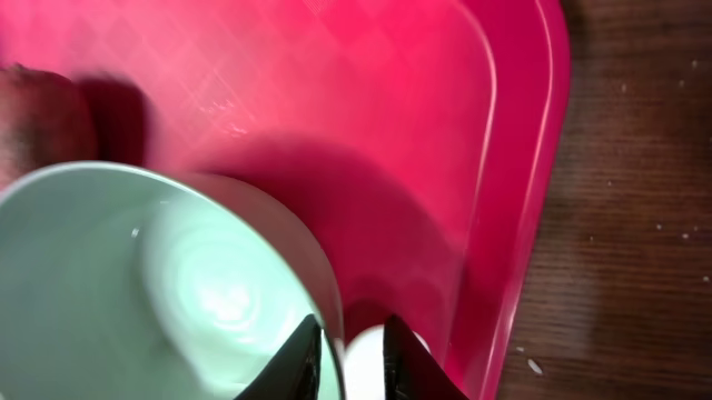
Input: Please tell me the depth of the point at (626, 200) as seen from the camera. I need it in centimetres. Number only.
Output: 11.2
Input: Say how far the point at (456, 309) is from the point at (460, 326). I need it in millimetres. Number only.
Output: 6
